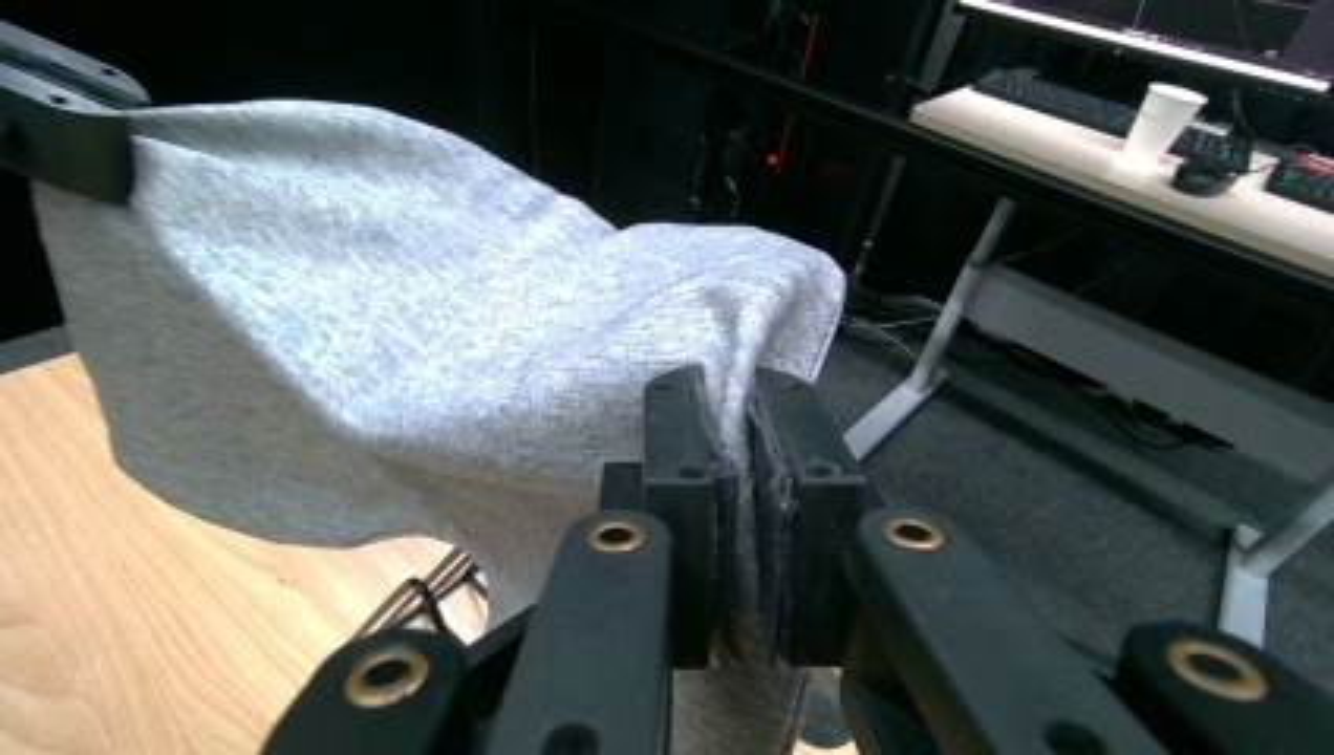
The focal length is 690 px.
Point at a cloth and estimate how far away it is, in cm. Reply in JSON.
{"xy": [391, 344], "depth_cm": 17.3}
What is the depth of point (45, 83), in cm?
15.7
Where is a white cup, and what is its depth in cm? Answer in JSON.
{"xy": [1159, 121], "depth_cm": 98.5}
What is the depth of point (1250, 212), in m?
0.900
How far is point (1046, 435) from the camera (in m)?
1.678
